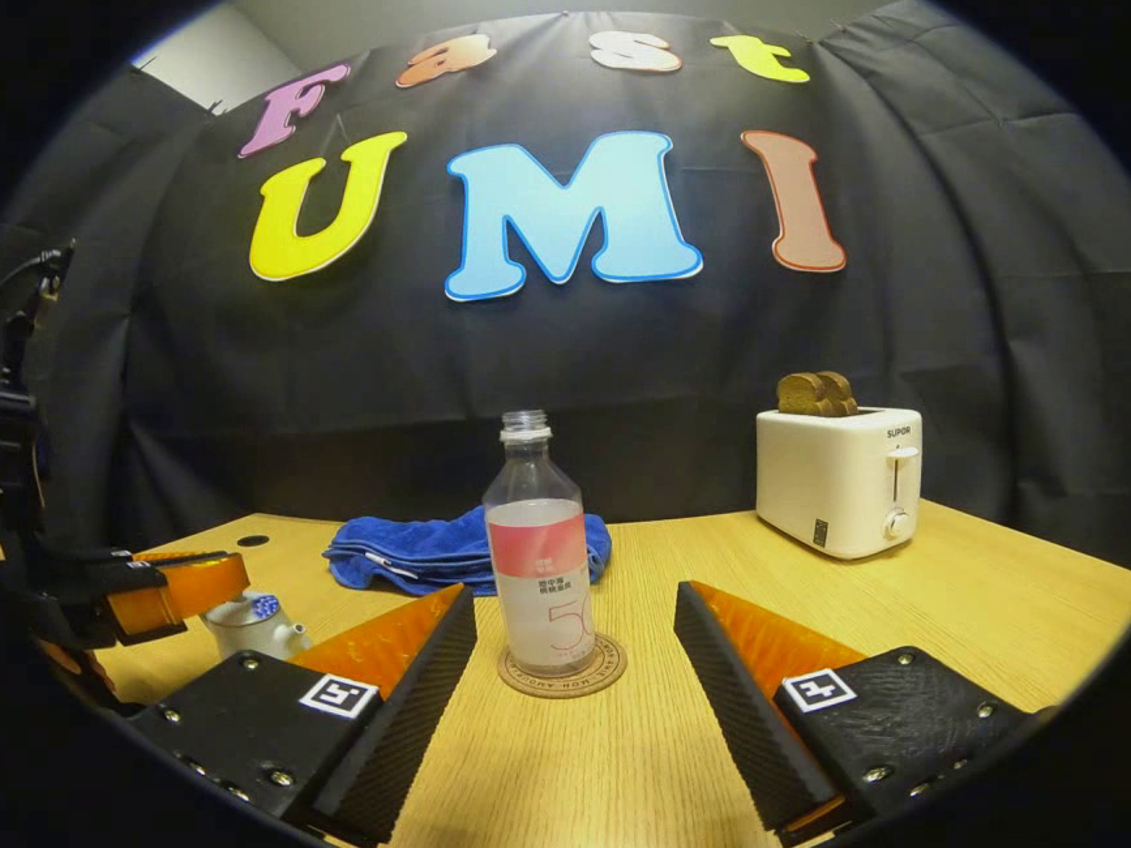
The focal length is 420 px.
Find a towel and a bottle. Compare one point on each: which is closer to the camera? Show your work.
Towel: pixel (428, 555), depth ≈ 39.8 cm
Bottle: pixel (532, 502), depth ≈ 22.4 cm
Depths: 22.4 < 39.8
Answer: bottle
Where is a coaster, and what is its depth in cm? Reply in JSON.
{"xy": [602, 672], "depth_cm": 24.2}
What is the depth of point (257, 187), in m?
0.591
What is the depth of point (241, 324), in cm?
59.8
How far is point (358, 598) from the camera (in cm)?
36.3
